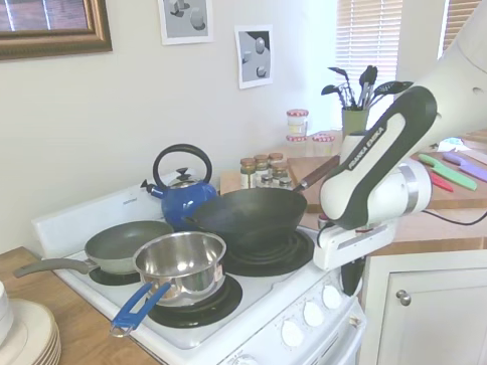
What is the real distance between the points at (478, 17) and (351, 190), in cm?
25.1
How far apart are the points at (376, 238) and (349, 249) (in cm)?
7.5
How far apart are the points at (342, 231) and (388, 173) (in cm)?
22.0
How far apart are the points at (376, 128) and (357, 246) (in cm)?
31.1
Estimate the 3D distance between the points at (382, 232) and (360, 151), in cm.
30.5
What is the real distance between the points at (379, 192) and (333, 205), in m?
0.069
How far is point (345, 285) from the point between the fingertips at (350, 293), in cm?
2.6
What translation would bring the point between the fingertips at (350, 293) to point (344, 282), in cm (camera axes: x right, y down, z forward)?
-1.7, -2.6, -1.2
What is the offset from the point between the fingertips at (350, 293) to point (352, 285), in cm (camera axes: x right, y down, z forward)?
-0.4, -2.2, -2.4
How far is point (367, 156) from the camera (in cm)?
54.2
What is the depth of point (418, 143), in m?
0.488
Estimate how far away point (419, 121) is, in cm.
46.9
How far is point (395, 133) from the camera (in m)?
0.498
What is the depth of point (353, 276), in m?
0.803
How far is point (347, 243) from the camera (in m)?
0.752
